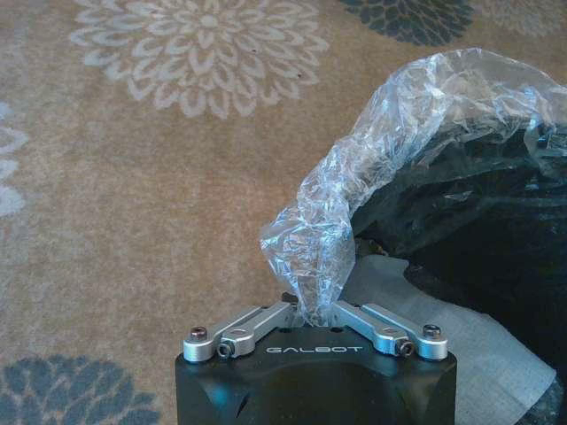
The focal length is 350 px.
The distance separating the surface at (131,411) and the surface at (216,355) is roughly 322 mm.
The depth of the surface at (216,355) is 139 mm.
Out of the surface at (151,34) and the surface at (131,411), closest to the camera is the surface at (131,411).
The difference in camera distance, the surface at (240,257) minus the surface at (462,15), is -348 mm.
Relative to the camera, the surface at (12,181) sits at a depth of 451 mm.
